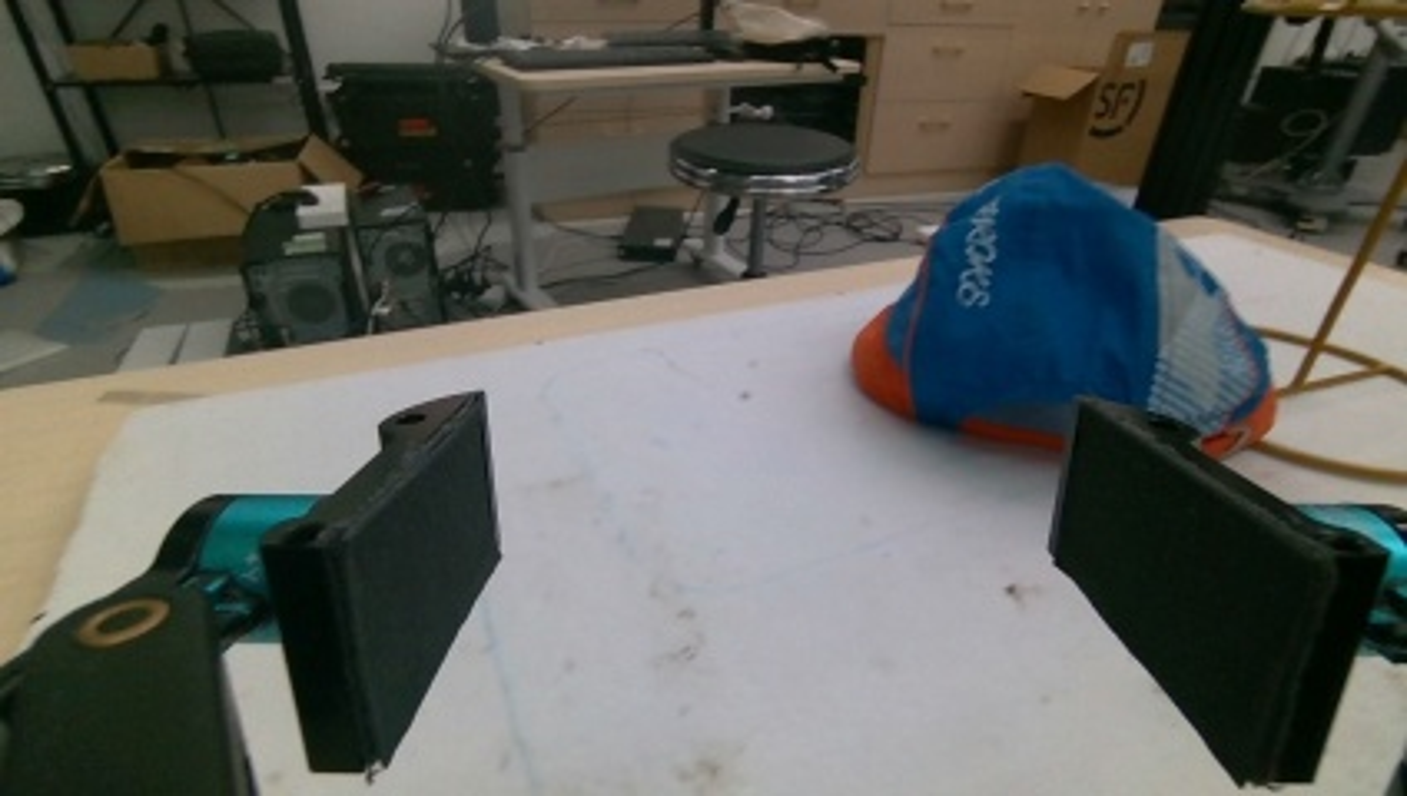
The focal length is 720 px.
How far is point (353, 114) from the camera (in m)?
2.43
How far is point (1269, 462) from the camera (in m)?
0.32
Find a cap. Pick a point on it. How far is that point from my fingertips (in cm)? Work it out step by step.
Where the fingertips would meet: pixel (764, 445), depth ~ 11.4 cm
Cap: pixel (1063, 313), depth ~ 28.7 cm
Ahead = object depth - fingertip depth = 28.7 - 11.4 = 17.3 cm
Right of the fingertips ~ 13.4 cm
Down from the fingertips ~ -4.1 cm
Total distance = sqrt(ahead**2 + right**2 + down**2) = sqrt(17.3**2 + 13.4**2 + (-4.1)**2) = 22.3 cm
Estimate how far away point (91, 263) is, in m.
2.11
